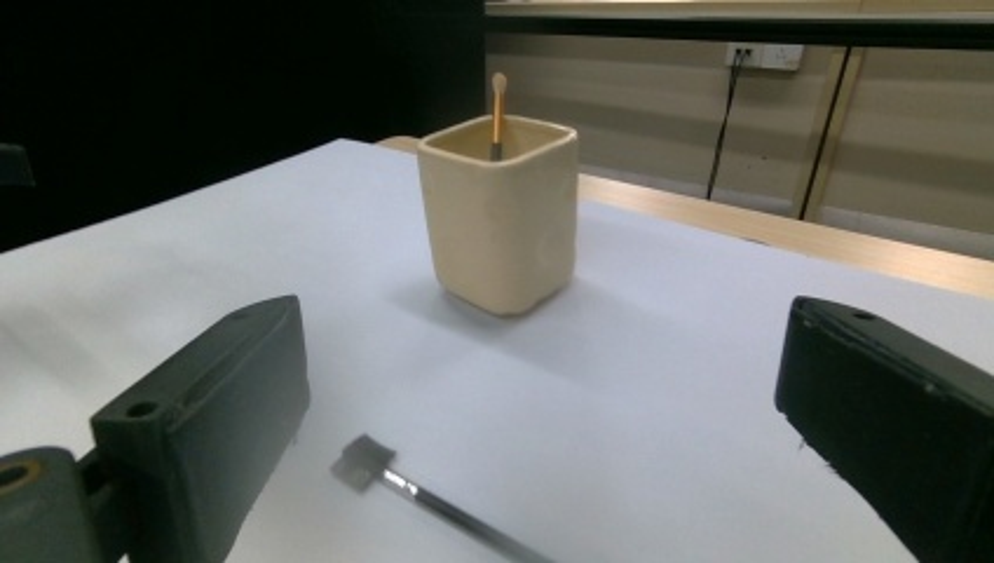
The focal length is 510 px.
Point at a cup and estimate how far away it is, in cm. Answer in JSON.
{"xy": [498, 205], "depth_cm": 29.2}
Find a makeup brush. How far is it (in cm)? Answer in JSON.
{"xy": [498, 90], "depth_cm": 35.0}
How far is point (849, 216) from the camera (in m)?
1.346
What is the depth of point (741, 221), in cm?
47.9
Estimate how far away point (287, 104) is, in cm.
94.9
